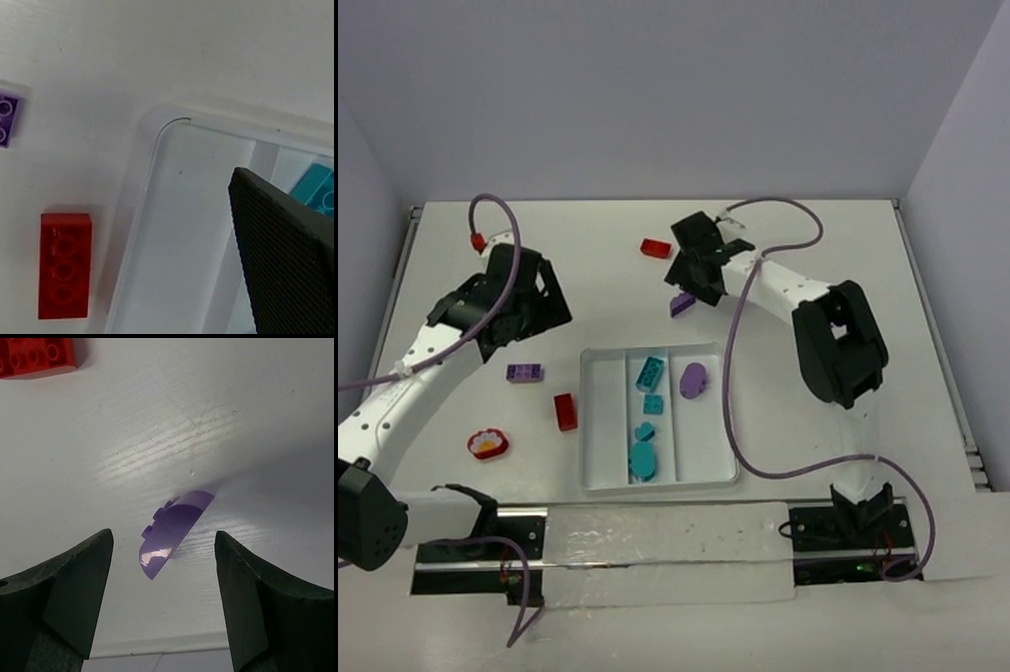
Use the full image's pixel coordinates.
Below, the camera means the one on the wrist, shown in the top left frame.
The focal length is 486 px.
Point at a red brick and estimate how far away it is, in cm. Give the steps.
Location: (64, 265)
Endpoints: (63, 317), (66, 212)
Size in the image = √((66 - 63)² + (317 - 212)²) = 105 px
True size ≈ 6.7 cm
Depth = focal length × true size / size in the image = 486 × 6.7 / 105 = 31.0 cm
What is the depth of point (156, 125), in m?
0.32
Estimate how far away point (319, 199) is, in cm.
31.9
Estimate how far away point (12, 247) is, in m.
0.32
